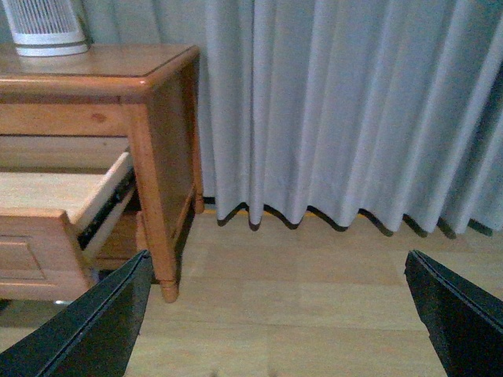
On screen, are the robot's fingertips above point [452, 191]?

No.

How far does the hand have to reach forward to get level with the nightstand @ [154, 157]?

About 38.2 cm.

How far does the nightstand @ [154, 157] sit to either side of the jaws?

Left by 16.4 cm.

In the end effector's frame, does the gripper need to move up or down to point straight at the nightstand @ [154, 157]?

Down.

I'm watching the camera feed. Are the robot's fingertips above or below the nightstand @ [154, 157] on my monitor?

Below.

